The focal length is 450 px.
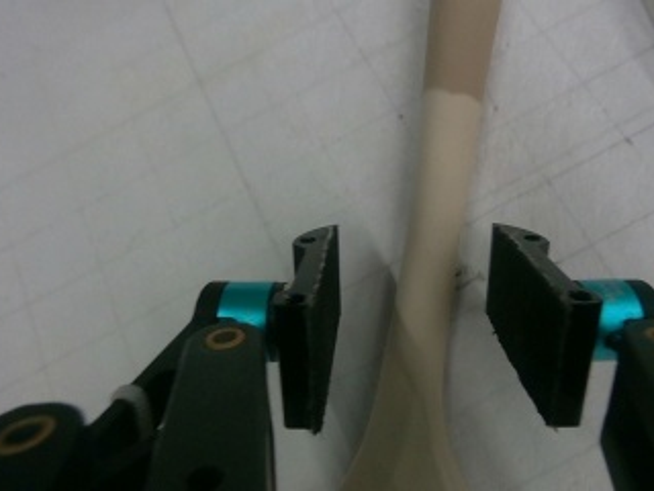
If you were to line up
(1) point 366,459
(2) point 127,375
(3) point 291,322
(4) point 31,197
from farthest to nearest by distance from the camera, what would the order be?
(4) point 31,197, (2) point 127,375, (1) point 366,459, (3) point 291,322

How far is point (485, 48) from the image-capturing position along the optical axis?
12.1 cm

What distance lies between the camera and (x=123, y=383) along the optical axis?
0.123 metres

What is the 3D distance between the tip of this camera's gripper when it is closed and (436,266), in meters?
0.009

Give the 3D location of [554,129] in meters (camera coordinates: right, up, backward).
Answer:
(0.061, 0.031, -0.114)

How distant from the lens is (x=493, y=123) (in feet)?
0.386

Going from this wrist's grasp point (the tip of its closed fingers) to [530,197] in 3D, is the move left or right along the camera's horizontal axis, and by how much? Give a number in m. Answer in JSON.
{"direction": "right", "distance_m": 0.033}

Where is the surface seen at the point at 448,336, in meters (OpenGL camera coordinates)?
(0.030, -0.022, -0.107)

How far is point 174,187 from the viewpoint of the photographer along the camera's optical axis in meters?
0.134

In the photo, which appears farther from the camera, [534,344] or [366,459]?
[366,459]

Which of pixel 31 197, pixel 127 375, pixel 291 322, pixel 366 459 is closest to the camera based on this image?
pixel 291 322

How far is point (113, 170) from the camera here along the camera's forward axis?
0.140m

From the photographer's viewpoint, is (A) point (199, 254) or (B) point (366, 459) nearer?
(B) point (366, 459)

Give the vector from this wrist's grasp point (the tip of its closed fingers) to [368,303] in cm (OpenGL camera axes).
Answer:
(-0.9, -0.9, -0.3)

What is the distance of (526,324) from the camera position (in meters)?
0.073

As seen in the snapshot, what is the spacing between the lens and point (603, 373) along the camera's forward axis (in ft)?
0.280

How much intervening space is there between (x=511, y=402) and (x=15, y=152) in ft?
0.538

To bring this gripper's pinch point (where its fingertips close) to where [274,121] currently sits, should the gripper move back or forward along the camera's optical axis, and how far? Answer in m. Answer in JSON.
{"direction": "forward", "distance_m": 0.021}

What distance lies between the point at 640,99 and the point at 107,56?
0.162 metres

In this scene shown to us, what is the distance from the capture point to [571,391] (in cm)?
6.2

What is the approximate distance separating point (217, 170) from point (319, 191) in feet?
0.104

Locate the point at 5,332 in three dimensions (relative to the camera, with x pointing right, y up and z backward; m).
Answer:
(-0.091, -0.025, -0.135)

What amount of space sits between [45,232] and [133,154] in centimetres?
3.4

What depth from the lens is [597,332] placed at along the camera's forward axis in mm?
61

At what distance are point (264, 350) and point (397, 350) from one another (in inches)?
1.86

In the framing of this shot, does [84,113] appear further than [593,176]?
Yes

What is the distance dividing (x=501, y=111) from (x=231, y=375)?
100mm
